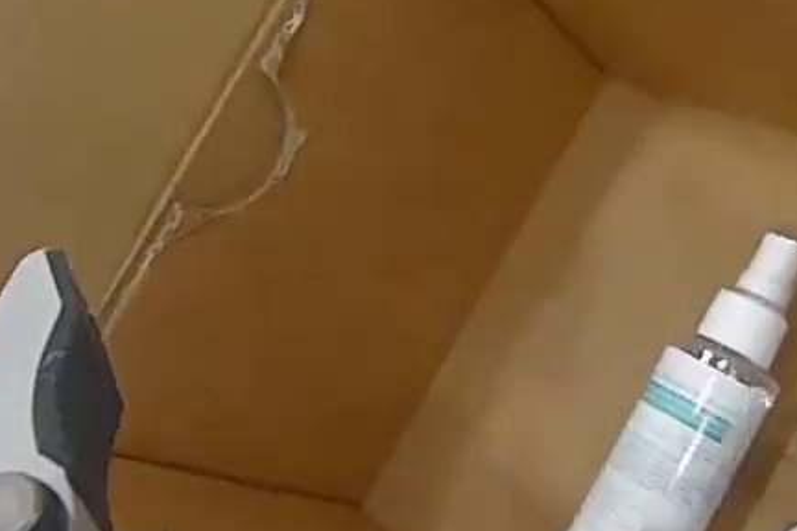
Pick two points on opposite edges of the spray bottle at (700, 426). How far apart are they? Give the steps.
Real span ≈ 3.9 cm
Edge pixels: (640, 394), (747, 452)
Apparent span = √((747 - 640)² + (452 - 394)²) = 122 px
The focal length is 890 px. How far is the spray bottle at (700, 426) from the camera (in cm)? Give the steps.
Depth = focal length · real span / apparent span = 890 · 3.9 / 122 = 28.5 cm
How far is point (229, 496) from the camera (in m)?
0.321
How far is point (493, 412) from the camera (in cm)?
36.2
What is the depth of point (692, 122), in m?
0.360
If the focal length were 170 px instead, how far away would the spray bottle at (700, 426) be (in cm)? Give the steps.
Depth = focal length · real span / apparent span = 170 · 3.9 / 122 = 5.4 cm
